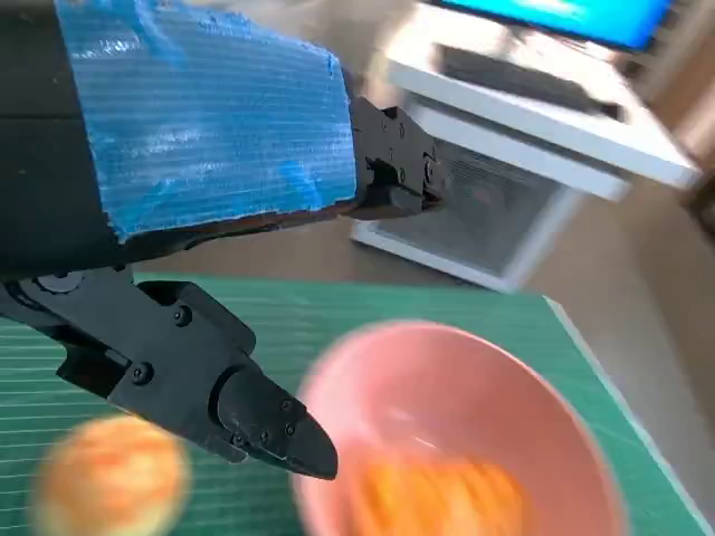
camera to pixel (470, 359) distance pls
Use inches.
13 in
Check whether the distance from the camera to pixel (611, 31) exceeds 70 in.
No
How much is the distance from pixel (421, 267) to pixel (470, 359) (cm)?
141 cm
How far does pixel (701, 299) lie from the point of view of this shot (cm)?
214 cm
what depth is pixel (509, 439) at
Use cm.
33 cm
